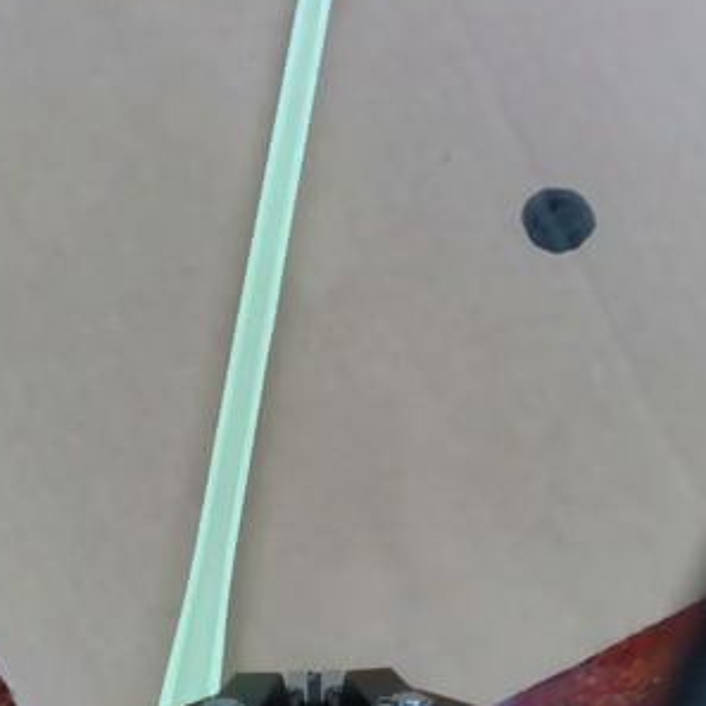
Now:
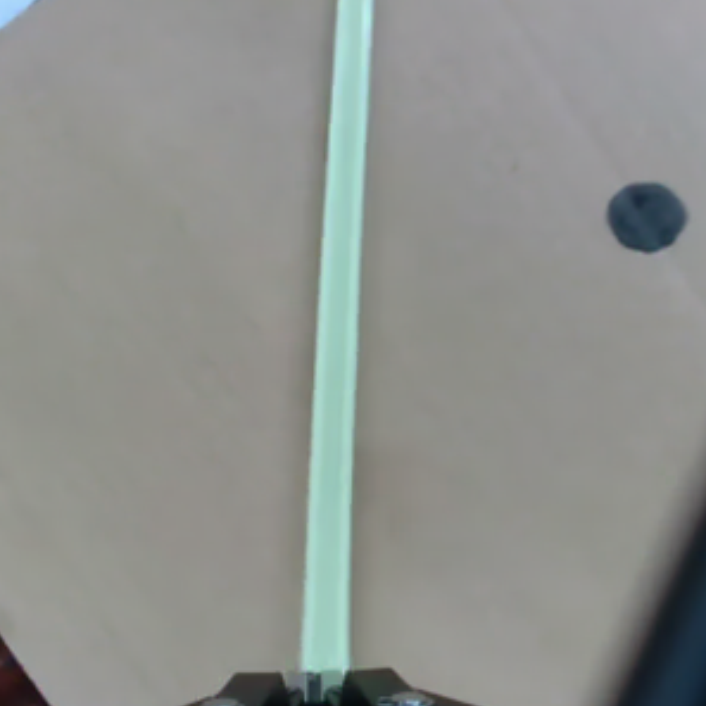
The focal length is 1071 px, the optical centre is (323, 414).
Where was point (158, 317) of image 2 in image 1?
[98, 252]
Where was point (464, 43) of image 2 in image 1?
[411, 39]
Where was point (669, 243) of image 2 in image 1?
[575, 247]
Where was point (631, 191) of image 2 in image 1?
[546, 194]
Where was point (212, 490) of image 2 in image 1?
[127, 417]
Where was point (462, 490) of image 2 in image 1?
[356, 448]
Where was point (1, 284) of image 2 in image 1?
out of view
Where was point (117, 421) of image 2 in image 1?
[48, 343]
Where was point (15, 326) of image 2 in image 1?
out of view
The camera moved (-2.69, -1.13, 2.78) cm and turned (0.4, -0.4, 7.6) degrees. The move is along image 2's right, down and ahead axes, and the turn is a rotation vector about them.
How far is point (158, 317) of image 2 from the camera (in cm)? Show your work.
Same point in image 1: (98, 252)
Lens distortion: small
Corrected for the turn = (98, 252) rotated by (-0.4, 0.4, -7.6) degrees = (87, 290)
Disparity in x = 87 − 158 = -71 px
Pixels from centre = 87 − 323 = -236 px
Depth = (focal length × move right − pixels from centre × move ahead) / disparity = (1071 × (-2.69) − (-236) × 2.78) / (-71) = (-2880.99 − (-656.08)) / (-71) = -2224.91 / (-71) = 31.3 cm
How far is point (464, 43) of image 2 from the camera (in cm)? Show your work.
Same point in image 1: (411, 39)
Lens distortion: small
Corrected for the turn = (411, 39) rotated by (-0.4, 0.4, -7.6) degrees = (368, 38)
Disparity in x = 368 − 464 = -96 px
Pixels from centre = 368 − 323 = 45 px
Depth = (focal length × move right − pixels from centre × move ahead) / disparity = (1071 × (-2.69) − 45 × 2.78) / (-96) = (-2880.99 − 125.1) / (-96) = -3006.09 / (-96) = 31.3 cm
